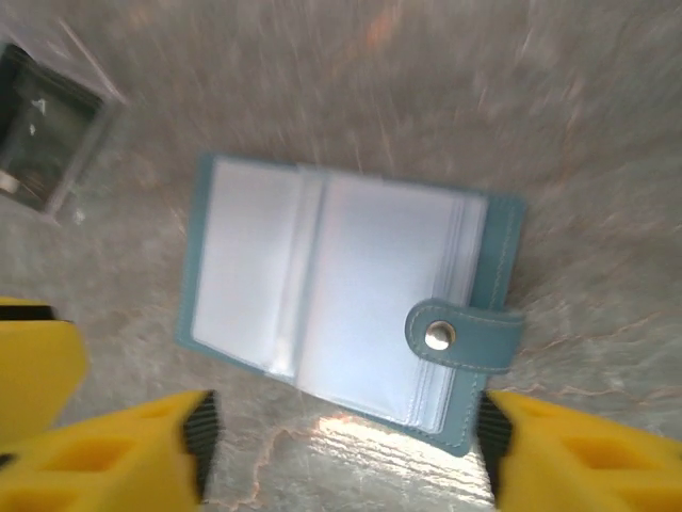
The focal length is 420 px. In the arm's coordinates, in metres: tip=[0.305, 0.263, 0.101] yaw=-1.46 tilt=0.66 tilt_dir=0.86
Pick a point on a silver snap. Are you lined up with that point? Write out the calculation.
Silver snap: at (441, 335)
Where the gripper would land if it went straight down: (422, 356)
Offset right in the image ≈ 0.007 m
Offset up in the image ≈ 0.008 m
Image right, in the arm's axes = (cos(yaw), sin(yaw)) = (cos(-1.46), sin(-1.46)) = (0.111, -0.994)
Image up, in the arm's axes = (-sin(yaw), cos(yaw)) = (0.994, 0.111)
Move = offset right × image right + offset up × image up = 0.007 × (0.111, -0.994) + 0.008 × (0.994, 0.111) = (0.009, -0.006) m
New position = tip + move = (0.305, 0.263) + (0.009, -0.006) = (0.314, 0.257) m
Distance to move = √(0.009² + (-0.006)²) = 0.011 m
Lined up (within 0.02 m)? 0.011 < 0.02, so yes
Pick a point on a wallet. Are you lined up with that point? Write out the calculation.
Wallet: at (348, 287)
Where the gripper would land if it went straight down: (422, 356)
Offset right in the image ≈ -0.039 m
Offset up in the image ≈ 0.021 m
Image right, in the arm's axes = (cos(yaw), sin(yaw)) = (cos(-1.46), sin(-1.46)) = (0.111, -0.994)
Image up, in the arm's axes = (-sin(yaw), cos(yaw)) = (0.994, 0.111)
Move = offset right × image right + offset up × image up = -0.039 × (0.111, -0.994) + 0.021 × (0.994, 0.111) = (0.017, 0.041) m
New position = tip + move = (0.305, 0.263) + (0.017, 0.041) = (0.322, 0.304) m
Distance to move = √(0.017² + 0.041²) = 0.044 m
Lined up (within 0.02 m)? 0.044 ≥ 0.02, so no
